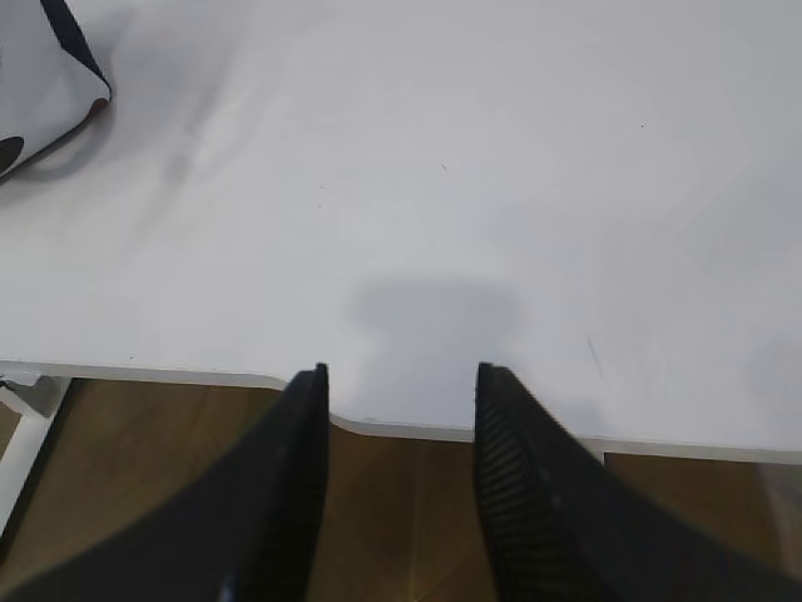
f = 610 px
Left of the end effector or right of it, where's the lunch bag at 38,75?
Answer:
left
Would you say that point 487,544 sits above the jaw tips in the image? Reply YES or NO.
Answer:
NO
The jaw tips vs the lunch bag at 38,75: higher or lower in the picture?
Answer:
lower
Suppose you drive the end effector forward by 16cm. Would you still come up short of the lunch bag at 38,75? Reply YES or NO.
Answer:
YES
